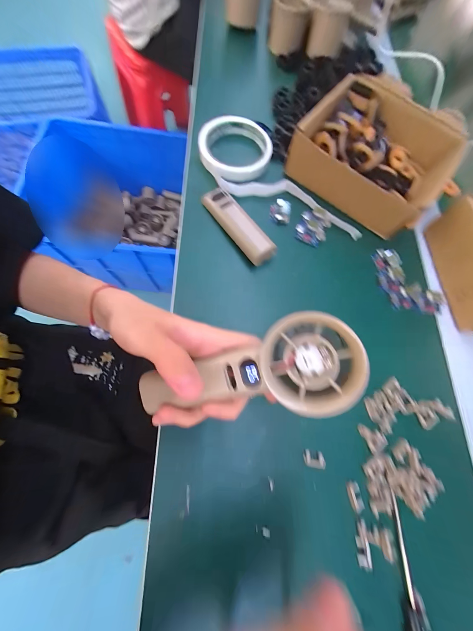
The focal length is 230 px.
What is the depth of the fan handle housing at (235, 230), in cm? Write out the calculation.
Opposite edges: (208, 192), (268, 260)
Physical size ≈ 10.6 cm
Apparent size = √((268 − 208)² + (260 − 192)²) = 91 px
Distance = focal length × physical size / apparent size = 230 × 10.6 / 91 = 26.8 cm
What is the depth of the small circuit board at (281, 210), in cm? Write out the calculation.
Opposite edges: (280, 198), (280, 225)
Physical size ≈ 3.3 cm
Apparent size = 225 − 198 = 27 px
Distance = focal length × physical size / apparent size = 230 × 3.3 / 27 = 28.1 cm
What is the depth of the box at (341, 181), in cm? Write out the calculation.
Opposite edges: (313, 107), (441, 193)
Physical size ≈ 19.1 cm
Apparent size = √((441 − 313)² + (193 − 107)²) = 154 px
Distance = focal length × physical size / apparent size = 230 × 19.1 / 154 = 28.5 cm
